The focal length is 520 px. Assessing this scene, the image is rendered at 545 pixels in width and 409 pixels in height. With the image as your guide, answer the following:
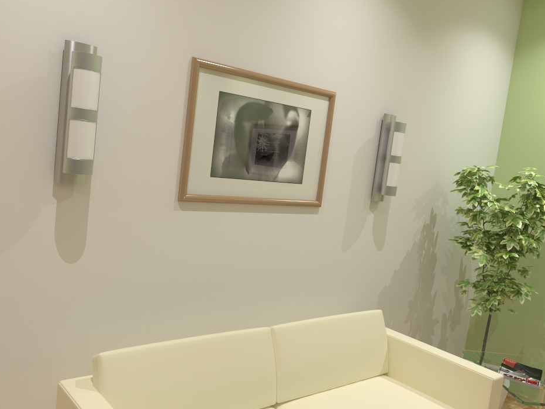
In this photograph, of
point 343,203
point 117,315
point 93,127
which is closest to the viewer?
point 93,127

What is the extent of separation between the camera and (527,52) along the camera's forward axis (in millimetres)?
4355

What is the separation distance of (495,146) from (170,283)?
3182 millimetres

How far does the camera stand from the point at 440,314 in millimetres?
4322

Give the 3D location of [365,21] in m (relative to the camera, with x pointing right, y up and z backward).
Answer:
(0.57, 1.13, -3.22)

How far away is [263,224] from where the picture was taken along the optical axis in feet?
9.63

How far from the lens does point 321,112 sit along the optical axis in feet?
10.1

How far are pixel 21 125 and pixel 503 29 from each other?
3.80 meters

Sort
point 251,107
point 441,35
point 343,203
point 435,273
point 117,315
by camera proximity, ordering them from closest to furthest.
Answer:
point 117,315, point 251,107, point 343,203, point 441,35, point 435,273

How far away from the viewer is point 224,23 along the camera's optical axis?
2.58 m

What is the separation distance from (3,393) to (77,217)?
0.80 m

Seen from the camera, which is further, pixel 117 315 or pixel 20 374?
pixel 117 315

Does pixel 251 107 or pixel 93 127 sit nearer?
pixel 93 127

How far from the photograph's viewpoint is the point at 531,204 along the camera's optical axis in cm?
374

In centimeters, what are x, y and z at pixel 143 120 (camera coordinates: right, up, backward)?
(-59, 39, -238)

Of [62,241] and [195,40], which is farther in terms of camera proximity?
[195,40]

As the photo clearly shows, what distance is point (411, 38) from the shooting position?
353 centimetres

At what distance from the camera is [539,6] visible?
14.1 feet

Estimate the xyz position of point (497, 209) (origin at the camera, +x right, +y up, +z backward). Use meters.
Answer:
(1.78, -0.04, -4.13)

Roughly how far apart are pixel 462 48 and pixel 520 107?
865 mm

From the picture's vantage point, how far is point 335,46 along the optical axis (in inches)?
122

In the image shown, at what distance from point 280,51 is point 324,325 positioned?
153 centimetres

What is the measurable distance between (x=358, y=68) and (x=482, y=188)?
1.31 meters
